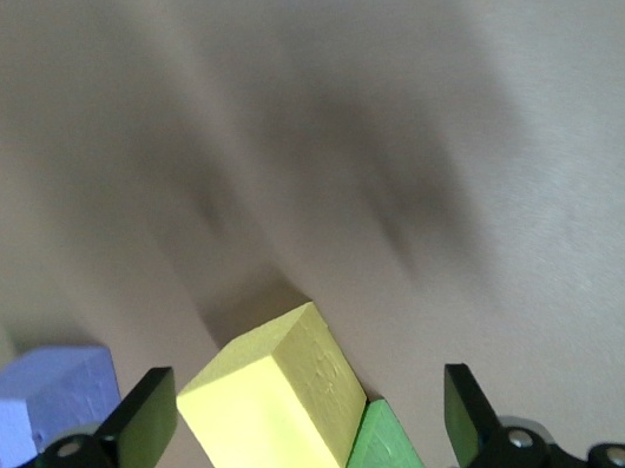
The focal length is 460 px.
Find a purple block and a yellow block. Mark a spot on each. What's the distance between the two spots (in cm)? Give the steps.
Purple block: pixel (53, 390), depth ~ 24.7 cm
Yellow block: pixel (274, 409), depth ~ 19.8 cm
Offset in the image plane ~ 12.9 cm
Depth offset = 24.7 - 19.8 = 4.9 cm
Total distance = sqrt(offset in the image plane**2 + depth offset**2) = sqrt(12.9**2 + 4.9**2) = 13.8 cm
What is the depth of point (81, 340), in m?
0.284
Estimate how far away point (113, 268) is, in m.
0.269
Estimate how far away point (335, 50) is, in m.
0.215
